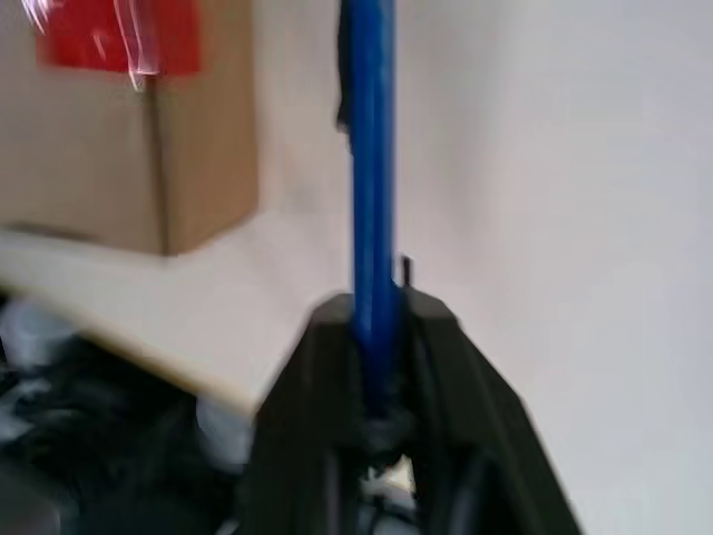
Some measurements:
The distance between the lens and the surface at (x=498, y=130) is 0.157 metres.
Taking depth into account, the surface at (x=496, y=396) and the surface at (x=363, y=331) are 0.023 metres apart.
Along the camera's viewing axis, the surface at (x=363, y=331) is 0.075 metres out.
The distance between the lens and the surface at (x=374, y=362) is 0.074 metres.
